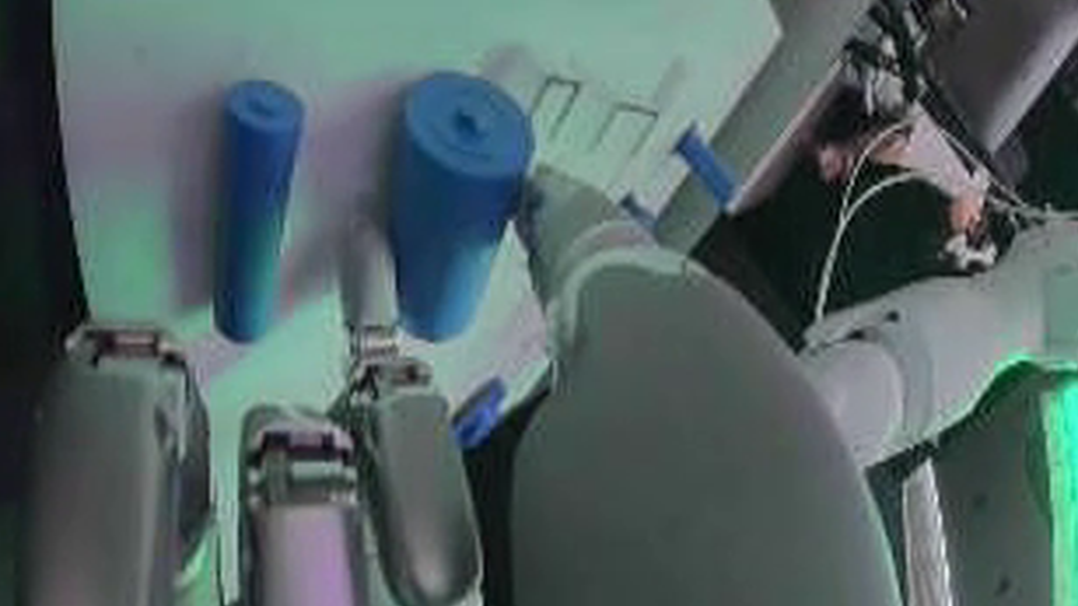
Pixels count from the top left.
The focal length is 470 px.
1. Let me know the depth of the thick blue cylinder. Tell me briefly.
10.5 cm.
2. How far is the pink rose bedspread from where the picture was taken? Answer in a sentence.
I don't see any pink rose bedspread in this image.
